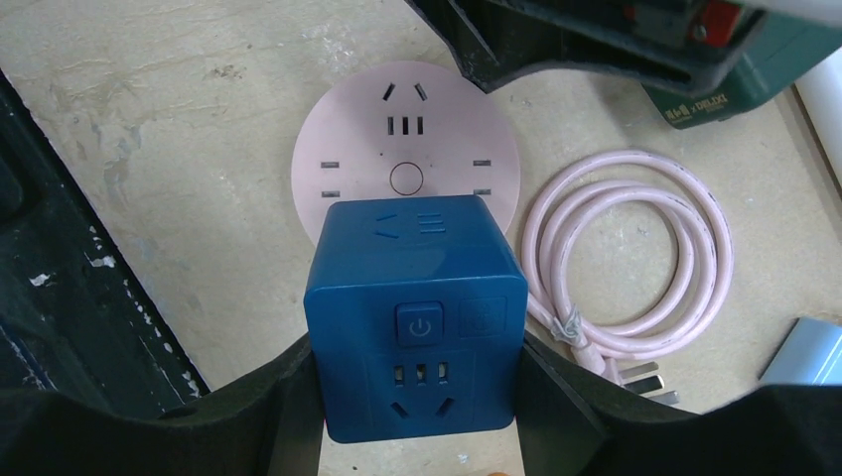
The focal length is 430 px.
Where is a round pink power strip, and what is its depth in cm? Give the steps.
Position in the image: (404, 136)
Edge pixels: (293, 155), (515, 143)
Apparent size = sqrt((515 - 293)^2 + (155 - 143)^2) = 222 px
True size ≈ 9.7 cm
Depth = focal length * true size / apparent size = 430 * 9.7 / 222 = 18.8 cm
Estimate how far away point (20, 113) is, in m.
0.204
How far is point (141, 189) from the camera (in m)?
0.212
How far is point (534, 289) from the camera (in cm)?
21.8
